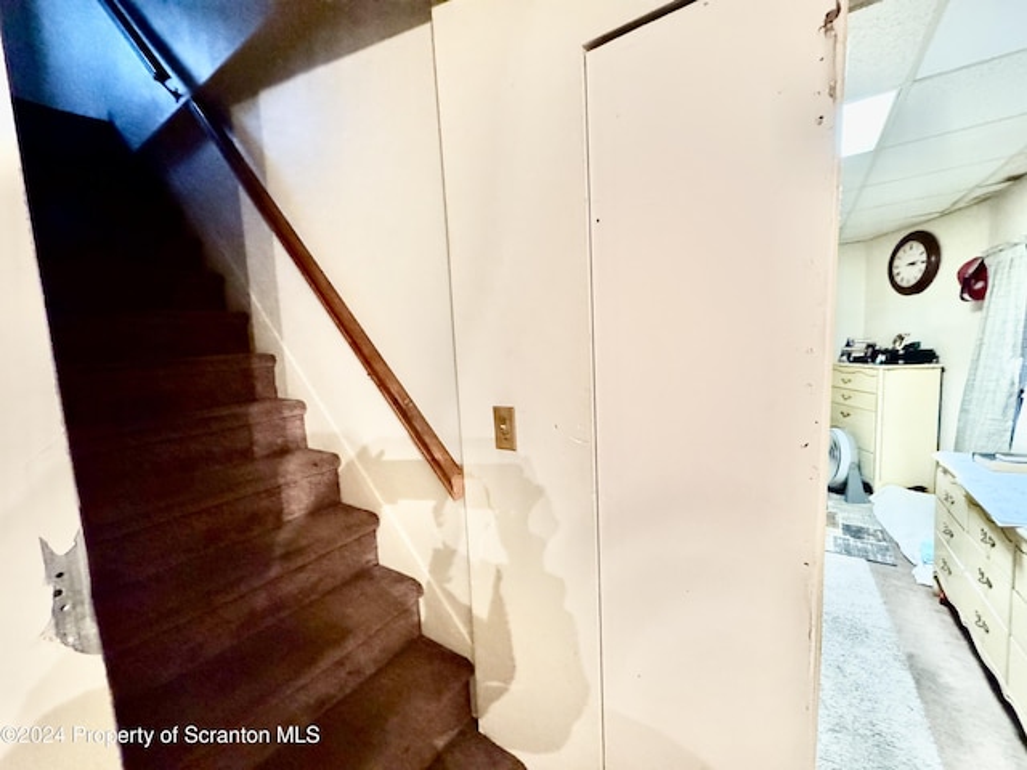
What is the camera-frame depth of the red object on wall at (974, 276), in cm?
309.2
